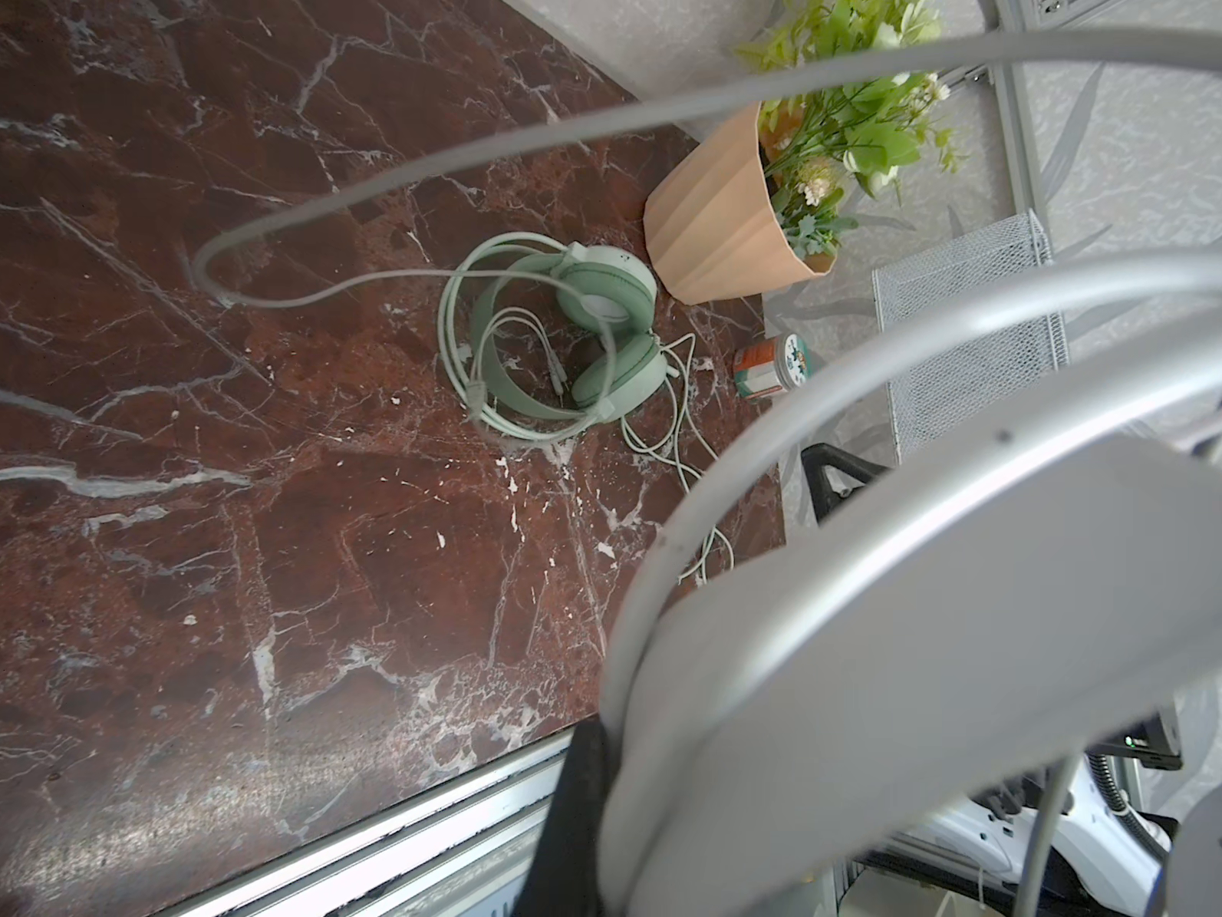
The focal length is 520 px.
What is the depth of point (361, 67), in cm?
43.3
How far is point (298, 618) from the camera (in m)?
0.358
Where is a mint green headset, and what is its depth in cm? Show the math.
Location: (604, 285)
Edge pixels: (440, 350), (652, 319)
Span in pixels = sqrt((652 - 440)**2 + (350 - 319)**2) = 214 px
True span ~ 21.0 cm
Distance from the camera = focal length * true span / span in pixels = 520 * 21.0 / 214 = 51.0 cm
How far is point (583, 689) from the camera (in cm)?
52.2
